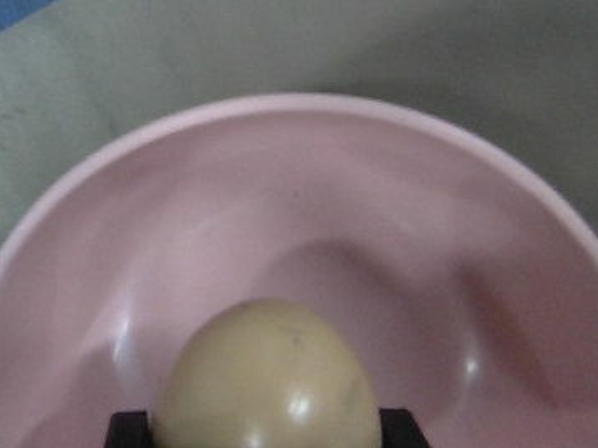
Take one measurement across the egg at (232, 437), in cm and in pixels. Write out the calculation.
Actual span ≈ 4.1 cm
Edge pixels: (153, 439), (380, 435)
Apparent span = √((380 − 153)² + (439 − 435)²) = 227 px
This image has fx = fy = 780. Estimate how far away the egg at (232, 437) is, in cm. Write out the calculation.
Distance = focal length × actual span / apparent span = 780 × 4.1 / 227 = 14.1 cm
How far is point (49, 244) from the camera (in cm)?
15.9
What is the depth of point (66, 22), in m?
0.20
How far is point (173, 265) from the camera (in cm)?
19.8
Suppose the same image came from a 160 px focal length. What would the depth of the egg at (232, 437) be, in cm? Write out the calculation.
Distance = focal length × actual span / apparent span = 160 × 4.1 / 227 = 2.9 cm
